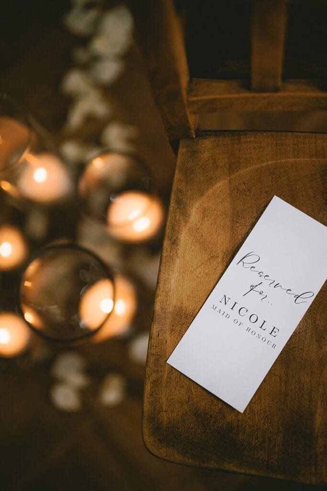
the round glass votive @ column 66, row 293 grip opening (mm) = 90
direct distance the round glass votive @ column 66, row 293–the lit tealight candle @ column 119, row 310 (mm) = 52
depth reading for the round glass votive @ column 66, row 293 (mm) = 495
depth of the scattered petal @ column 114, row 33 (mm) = 567
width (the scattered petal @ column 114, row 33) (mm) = 39
